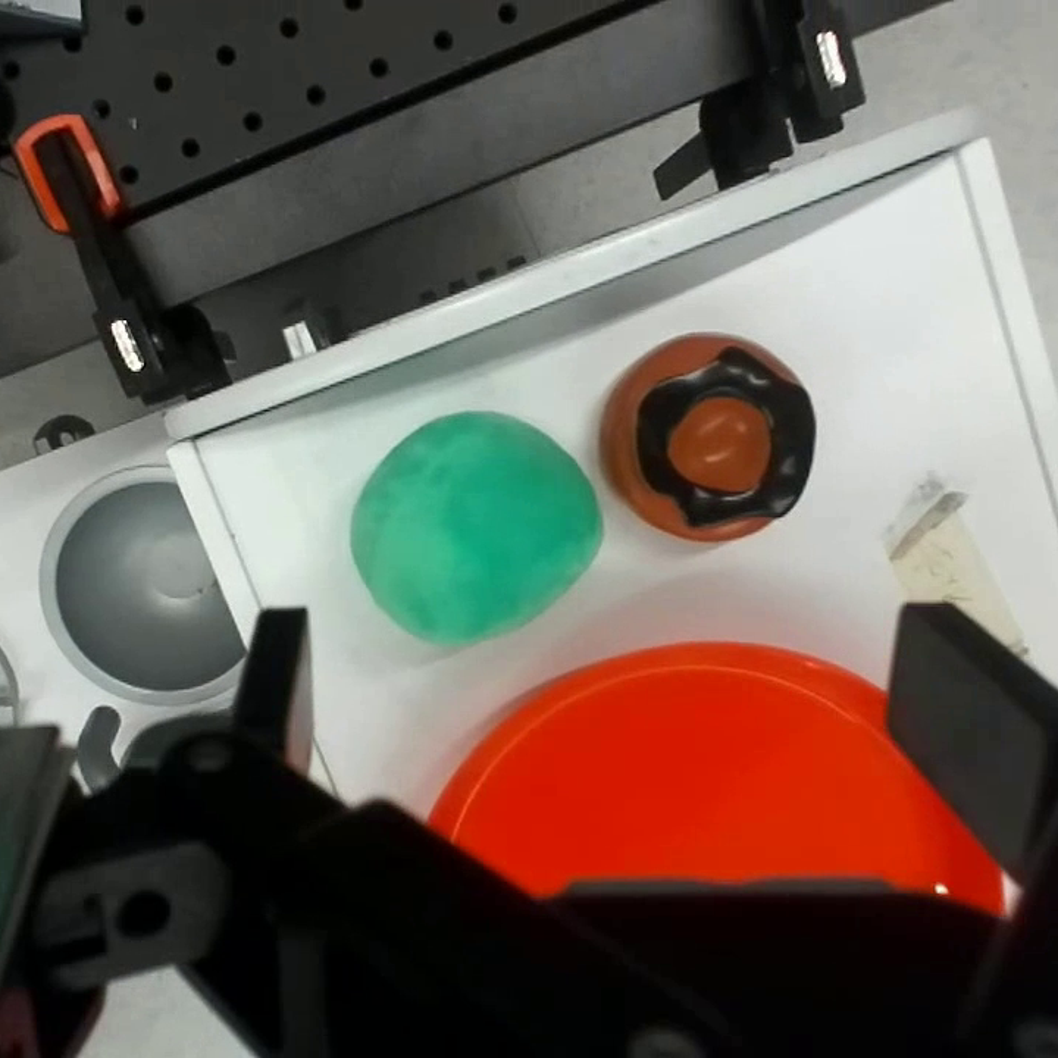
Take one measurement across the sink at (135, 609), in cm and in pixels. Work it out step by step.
Real size: about 15.7 cm
Endpoints: (86, 489), (174, 704)
Size in pixels = sqrt((174 - 86)^2 + (704 - 489)^2) = 232 px
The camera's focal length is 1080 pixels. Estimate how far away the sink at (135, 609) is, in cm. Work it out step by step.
Depth = focal length * real size / size in pixels = 1080 * 15.7 / 232 = 73.1 cm
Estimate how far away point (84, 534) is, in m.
0.73
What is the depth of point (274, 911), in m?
0.10
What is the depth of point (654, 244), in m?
0.27
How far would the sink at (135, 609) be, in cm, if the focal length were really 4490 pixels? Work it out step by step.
Depth = focal length * real size / size in pixels = 4490 * 15.7 / 232 = 303.8 cm
